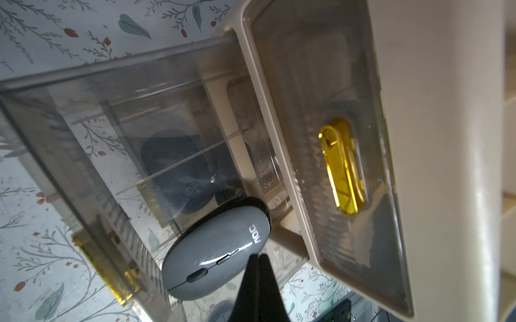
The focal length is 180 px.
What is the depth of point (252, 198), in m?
0.183
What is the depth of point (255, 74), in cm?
11.6
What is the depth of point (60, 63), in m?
0.174
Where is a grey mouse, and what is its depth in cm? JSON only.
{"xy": [207, 257], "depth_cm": 14.9}
